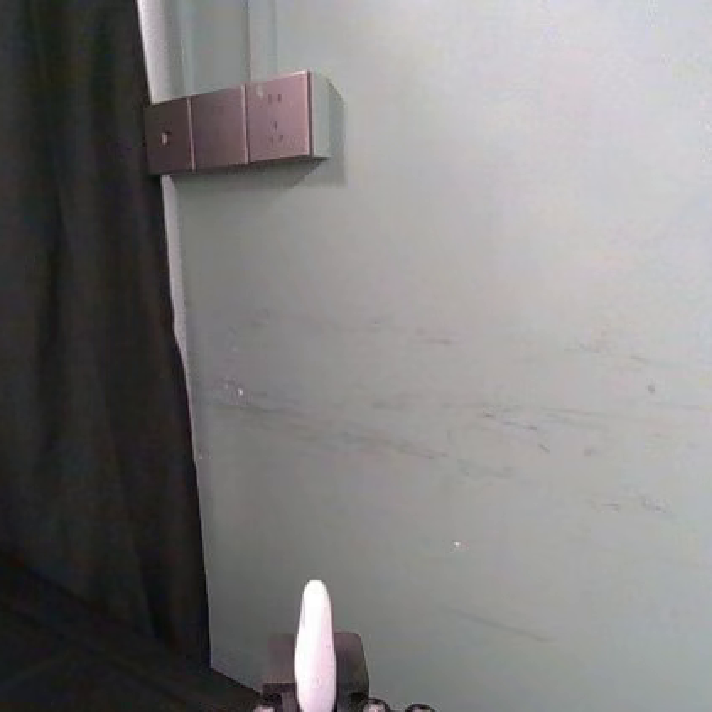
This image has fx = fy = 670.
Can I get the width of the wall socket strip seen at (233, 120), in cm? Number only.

8.7

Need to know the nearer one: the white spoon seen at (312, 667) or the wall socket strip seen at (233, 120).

white spoon

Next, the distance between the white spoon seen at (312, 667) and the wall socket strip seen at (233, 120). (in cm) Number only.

75.0

